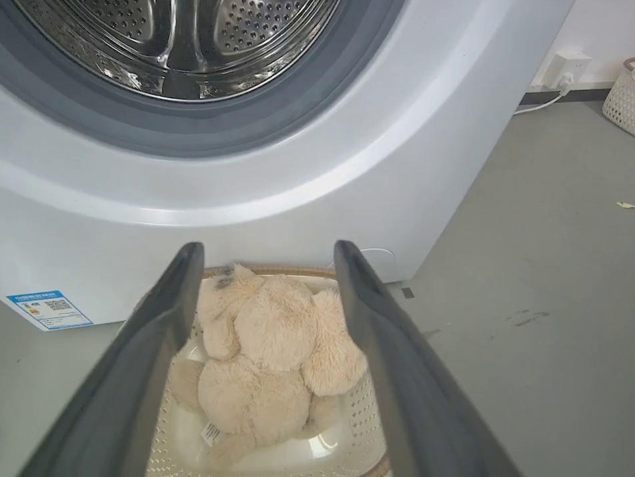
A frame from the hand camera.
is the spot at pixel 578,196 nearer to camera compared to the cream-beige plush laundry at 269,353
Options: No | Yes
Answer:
No
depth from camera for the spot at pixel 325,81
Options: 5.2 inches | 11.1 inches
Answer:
11.1 inches
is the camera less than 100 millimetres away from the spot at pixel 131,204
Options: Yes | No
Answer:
No
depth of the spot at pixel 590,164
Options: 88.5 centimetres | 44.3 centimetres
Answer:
88.5 centimetres
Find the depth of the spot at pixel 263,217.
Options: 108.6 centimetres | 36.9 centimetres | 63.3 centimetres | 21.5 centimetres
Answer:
36.9 centimetres
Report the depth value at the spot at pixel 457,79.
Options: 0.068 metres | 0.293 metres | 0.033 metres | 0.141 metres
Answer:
0.293 metres
